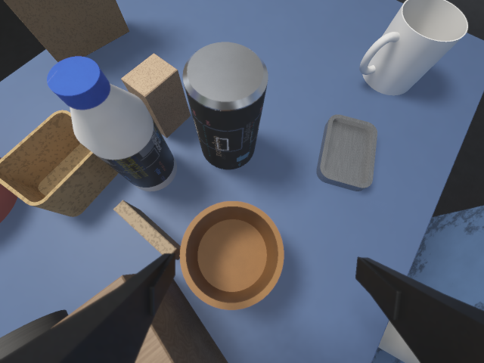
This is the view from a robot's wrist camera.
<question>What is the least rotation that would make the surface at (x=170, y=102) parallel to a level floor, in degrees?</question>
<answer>approximately 90°</answer>
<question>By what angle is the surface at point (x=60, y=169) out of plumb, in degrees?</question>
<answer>approximately 88°</answer>
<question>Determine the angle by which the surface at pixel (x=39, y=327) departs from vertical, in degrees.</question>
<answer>approximately 31°</answer>
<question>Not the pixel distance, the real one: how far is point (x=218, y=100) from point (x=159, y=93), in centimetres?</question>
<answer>approximately 10cm</answer>
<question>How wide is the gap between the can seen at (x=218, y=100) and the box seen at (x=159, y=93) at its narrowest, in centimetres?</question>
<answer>approximately 3cm</answer>
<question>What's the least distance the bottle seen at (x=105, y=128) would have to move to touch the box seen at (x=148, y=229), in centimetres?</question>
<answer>approximately 2cm</answer>
